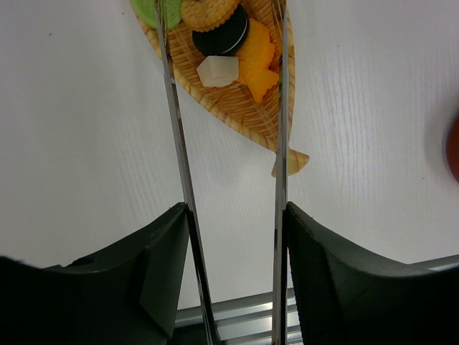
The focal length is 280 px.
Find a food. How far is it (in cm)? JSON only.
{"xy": [203, 14], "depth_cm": 20.3}
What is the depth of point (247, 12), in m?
0.226
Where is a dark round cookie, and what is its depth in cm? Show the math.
Pixel: (222, 41)
Edge pixels: (199, 50), (249, 22)
Size in the image = √((249 - 199)² + (50 - 22)²) = 57 px
Actual size ≈ 4.3 cm
Distance from the camera = focal length · actual size / size in the image = 280 · 4.3 / 57 = 21.1 cm
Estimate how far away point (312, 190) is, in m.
0.283
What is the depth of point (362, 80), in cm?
25.4
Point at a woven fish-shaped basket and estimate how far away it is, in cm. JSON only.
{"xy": [230, 103], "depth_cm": 23.2}
